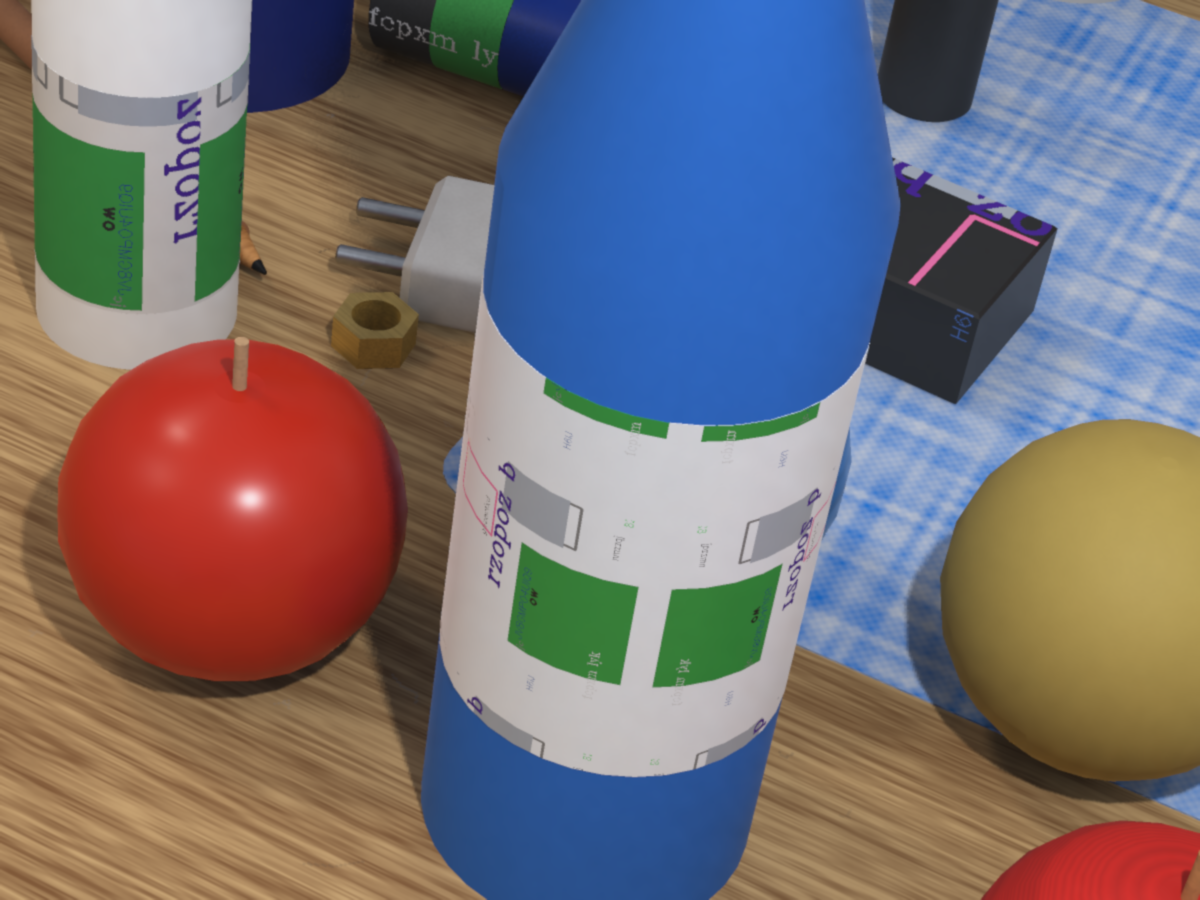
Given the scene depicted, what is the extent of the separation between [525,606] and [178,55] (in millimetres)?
154

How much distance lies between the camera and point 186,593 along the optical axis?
454 mm

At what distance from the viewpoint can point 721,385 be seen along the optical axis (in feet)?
1.236

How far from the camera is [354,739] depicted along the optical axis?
1.582 ft

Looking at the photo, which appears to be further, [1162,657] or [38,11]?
[38,11]

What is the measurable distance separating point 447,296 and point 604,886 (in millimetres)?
168

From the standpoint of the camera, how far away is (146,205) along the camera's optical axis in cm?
52.7

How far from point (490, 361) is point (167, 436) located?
0.272 ft

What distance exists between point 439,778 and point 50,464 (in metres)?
0.122

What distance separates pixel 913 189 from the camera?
59.7 centimetres

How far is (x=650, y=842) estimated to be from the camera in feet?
1.448

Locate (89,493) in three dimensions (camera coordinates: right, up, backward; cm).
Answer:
(-8.9, -0.8, -45.9)

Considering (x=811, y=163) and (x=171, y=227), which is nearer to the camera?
(x=811, y=163)

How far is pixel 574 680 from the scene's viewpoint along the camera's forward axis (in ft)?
1.367

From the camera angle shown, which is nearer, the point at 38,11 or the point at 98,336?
the point at 38,11

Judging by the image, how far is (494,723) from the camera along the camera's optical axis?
1.418 feet

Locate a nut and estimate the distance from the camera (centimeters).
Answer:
(374, 330), 56.1 centimeters

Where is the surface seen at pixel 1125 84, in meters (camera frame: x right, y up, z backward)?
(0.138, 0.096, -0.694)
